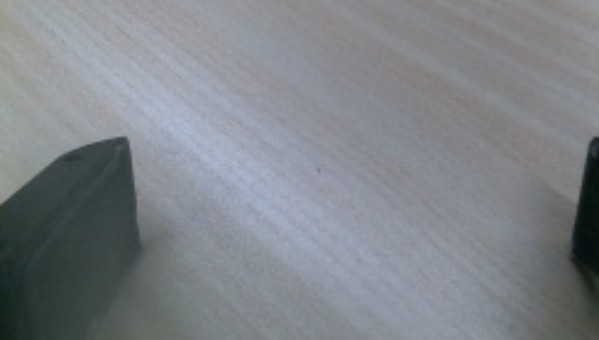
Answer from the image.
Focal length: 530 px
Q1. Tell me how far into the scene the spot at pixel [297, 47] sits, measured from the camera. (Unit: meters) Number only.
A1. 0.123

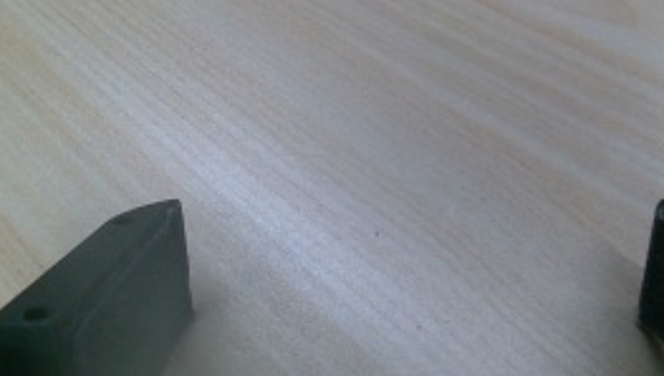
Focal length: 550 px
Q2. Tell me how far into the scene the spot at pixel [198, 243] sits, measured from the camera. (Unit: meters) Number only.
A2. 0.111

